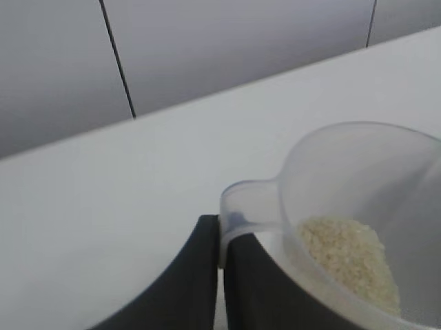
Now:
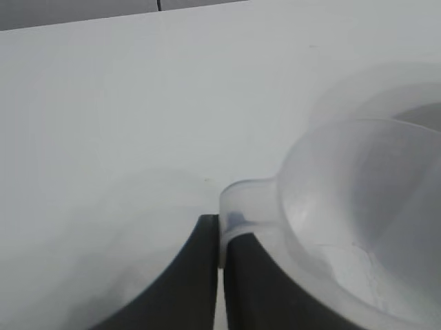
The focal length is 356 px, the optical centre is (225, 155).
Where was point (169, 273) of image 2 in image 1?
on the gripper
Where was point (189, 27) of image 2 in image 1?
[159, 121]
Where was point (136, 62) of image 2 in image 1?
[112, 166]
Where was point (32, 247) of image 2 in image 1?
out of view
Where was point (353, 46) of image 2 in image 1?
[315, 118]
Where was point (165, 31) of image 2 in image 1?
[137, 128]
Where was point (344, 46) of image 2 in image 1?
[307, 119]
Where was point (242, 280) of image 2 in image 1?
on the gripper
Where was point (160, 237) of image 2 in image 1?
out of view
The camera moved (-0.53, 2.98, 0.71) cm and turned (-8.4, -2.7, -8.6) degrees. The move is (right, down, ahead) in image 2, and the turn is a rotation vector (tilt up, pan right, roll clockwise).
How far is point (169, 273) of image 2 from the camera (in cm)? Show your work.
Same point in image 1: it moves with the camera, so can't triangulate
Estimated depth ≈ 8.3 cm
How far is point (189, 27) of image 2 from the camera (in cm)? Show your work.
Same point in image 1: (159, 121)
Lens distortion: small
Without the rotation = (159, 121) rotated by (8.4, 2.7, 8.6) degrees = (185, 59)
Parallax in y = 59 − 27 = 32 px
Pixels from centre = 59 − 155 = -96 px
Depth = (focal length × move down − pixels from centre × move ahead) ÷ parallax = (356 × 2.98 − (-96) × 0.71) ÷ 32 = (1060.88 − (-68.16)) ÷ 32 = 1129.04 ÷ 32 = 35.3 cm
